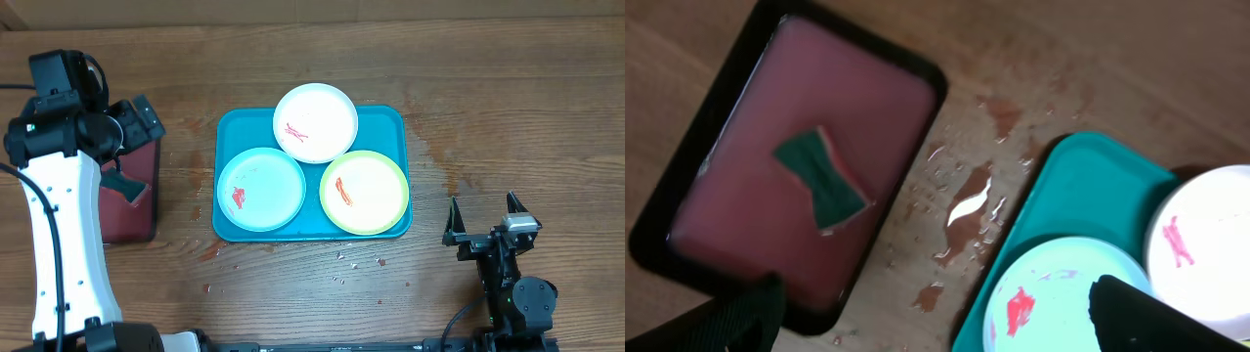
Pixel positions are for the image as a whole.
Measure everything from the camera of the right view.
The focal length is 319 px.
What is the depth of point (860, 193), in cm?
29.8
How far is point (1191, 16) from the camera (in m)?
0.364
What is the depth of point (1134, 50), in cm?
35.6
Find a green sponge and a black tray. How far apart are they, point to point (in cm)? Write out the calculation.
Green sponge: at (820, 176), depth ~ 28.8 cm
Black tray: at (937, 80), depth ~ 30.9 cm
Difference in the image plane ~ 14.1 cm
Depth difference = 30.9 - 28.8 = 2.1 cm
Straight-line distance = sqrt(difference in the image plane**2 + depth difference**2) = sqrt(14.1**2 + 2.1**2) = 14.3 cm
